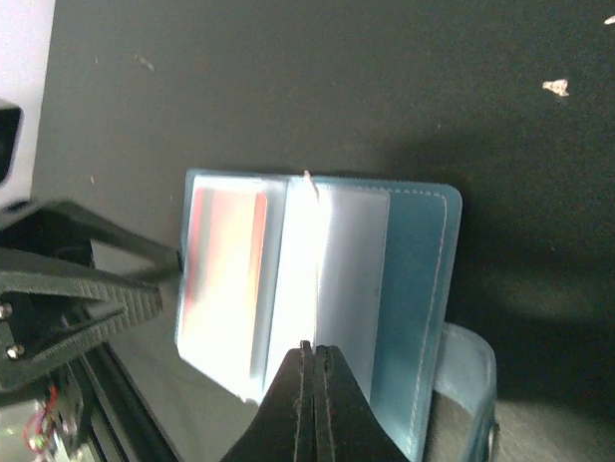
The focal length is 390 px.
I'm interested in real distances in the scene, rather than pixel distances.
Q1. Distance, the point at (477, 111) to the point at (127, 256)? A rough figure will do.
A1. Roughly 258 millimetres in a straight line.

Q2. What is the distance between the camera and the point at (555, 237)? A rough figure will do.
A2. About 101 millimetres from the camera.

Q3. is the point at (127, 256) nearer to camera compared to the point at (477, 111)
A3. No

Q4. What's the straight distance from the point at (144, 309) over to the point at (555, 237)? A rough figure will do.
A4. 166 millimetres or so.

Q5. Range to the point at (251, 186)? A rough figure will do.
A5. 170 millimetres.

Q6. 400 millimetres: is the point at (144, 309) farther than that from the camera?
A6. No

